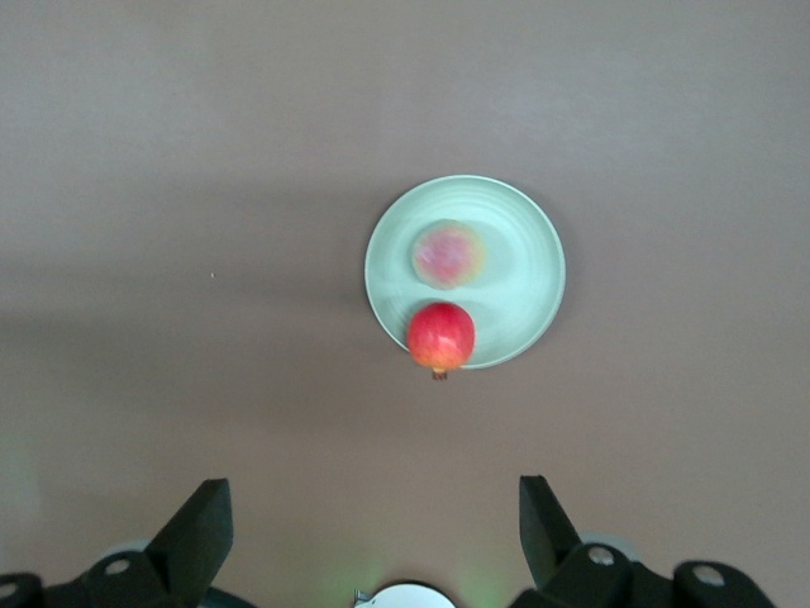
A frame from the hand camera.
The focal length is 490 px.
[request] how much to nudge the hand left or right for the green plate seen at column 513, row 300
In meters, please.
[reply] 0.14 to the right
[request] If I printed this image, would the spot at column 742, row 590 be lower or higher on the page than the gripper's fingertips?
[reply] lower
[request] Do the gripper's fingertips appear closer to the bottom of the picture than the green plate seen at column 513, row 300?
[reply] yes
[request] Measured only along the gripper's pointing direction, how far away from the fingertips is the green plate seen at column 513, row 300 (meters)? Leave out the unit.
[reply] 0.42
